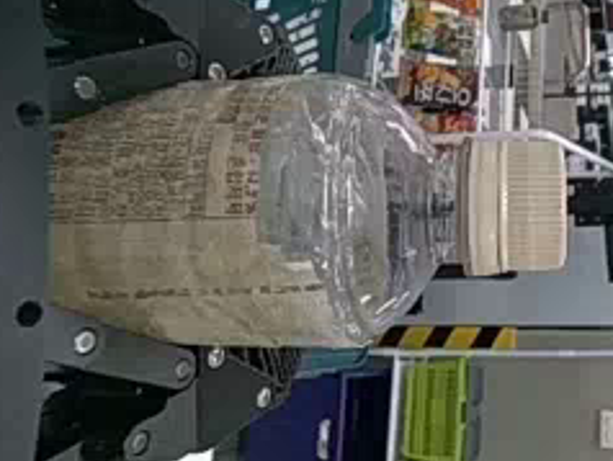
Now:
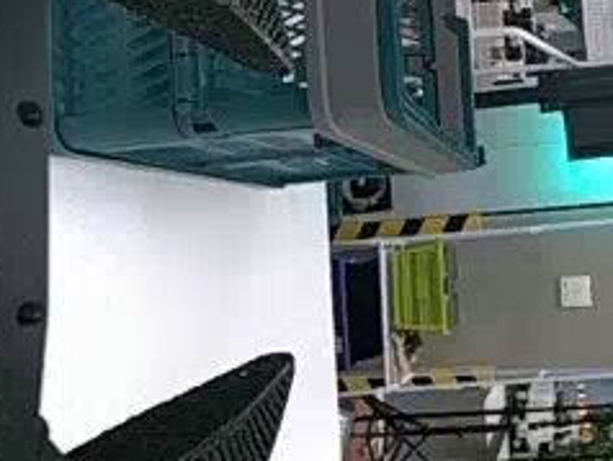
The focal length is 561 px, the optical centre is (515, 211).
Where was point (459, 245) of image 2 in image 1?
[487, 365]
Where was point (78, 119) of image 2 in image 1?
out of view
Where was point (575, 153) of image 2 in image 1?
out of view
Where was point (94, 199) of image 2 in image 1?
out of view
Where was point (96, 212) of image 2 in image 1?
out of view
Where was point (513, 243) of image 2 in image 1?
[550, 365]
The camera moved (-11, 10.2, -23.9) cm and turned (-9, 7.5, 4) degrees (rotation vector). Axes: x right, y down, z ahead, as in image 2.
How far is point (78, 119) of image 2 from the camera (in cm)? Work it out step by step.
Match in image 1: out of view, so can't triangulate
Estimated depth: about 36.2 cm
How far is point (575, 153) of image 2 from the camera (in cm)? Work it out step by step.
Match in image 1: out of view, so can't triangulate
Estimated depth: about 171.9 cm
